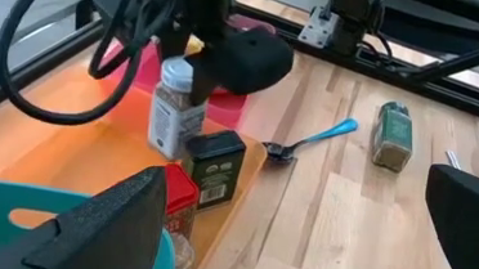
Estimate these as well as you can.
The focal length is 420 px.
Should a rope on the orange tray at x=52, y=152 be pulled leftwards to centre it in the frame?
No
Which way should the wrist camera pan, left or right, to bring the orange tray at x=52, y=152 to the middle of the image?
Left
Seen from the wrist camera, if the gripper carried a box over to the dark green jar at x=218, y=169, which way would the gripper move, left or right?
Left
